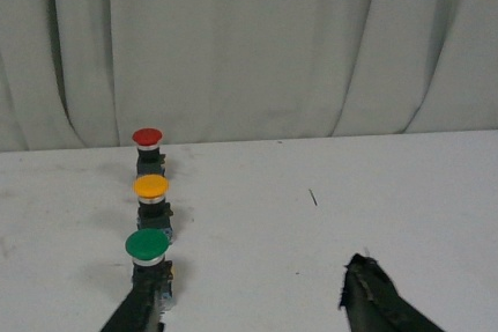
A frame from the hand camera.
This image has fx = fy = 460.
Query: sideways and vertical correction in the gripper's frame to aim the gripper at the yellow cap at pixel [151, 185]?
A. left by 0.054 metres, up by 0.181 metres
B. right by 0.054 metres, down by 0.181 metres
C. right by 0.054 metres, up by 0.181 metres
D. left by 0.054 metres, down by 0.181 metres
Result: D. left by 0.054 metres, down by 0.181 metres
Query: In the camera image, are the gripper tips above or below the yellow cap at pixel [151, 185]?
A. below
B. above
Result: A. below
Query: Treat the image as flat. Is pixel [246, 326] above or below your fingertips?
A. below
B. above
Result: A. below
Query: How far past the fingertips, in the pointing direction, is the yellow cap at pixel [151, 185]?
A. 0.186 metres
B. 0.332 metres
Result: B. 0.332 metres
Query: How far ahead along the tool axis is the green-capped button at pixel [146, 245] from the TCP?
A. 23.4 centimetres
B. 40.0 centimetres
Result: A. 23.4 centimetres
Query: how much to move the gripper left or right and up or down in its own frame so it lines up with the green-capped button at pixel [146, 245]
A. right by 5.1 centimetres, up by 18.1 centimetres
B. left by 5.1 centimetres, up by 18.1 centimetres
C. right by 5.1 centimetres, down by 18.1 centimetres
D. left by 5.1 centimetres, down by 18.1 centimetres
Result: D. left by 5.1 centimetres, down by 18.1 centimetres
